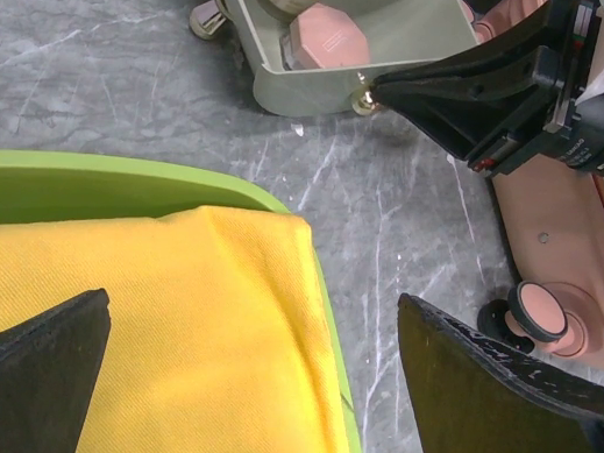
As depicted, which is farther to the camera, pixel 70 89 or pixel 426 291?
pixel 426 291

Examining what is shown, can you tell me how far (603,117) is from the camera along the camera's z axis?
290 mm

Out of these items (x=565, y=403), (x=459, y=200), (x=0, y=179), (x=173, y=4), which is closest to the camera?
(x=565, y=403)

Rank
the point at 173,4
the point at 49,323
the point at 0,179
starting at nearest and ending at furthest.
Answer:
the point at 49,323
the point at 0,179
the point at 173,4

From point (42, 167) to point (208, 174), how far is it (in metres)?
0.081

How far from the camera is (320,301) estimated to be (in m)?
0.251

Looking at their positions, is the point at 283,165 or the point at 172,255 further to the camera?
the point at 283,165

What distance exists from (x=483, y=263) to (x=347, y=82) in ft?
0.780

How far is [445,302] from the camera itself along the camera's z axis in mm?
446

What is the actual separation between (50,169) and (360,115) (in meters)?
0.295

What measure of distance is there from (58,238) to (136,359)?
63mm

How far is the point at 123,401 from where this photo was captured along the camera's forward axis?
0.210 meters

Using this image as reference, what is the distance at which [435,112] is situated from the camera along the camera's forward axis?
1.136 feet

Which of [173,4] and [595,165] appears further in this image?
[173,4]

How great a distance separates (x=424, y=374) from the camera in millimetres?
125

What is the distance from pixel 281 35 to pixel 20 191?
0.810 feet

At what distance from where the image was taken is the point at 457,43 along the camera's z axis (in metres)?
0.437

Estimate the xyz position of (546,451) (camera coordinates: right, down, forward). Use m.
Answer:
(0.034, 0.031, 0.071)

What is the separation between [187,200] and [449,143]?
0.194m

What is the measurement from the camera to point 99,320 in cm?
13.7

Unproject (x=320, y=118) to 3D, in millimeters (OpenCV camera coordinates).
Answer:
(15, -91, 427)

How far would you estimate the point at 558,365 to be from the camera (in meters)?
0.504

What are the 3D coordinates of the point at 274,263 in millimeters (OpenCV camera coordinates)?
(-14, 19, 253)
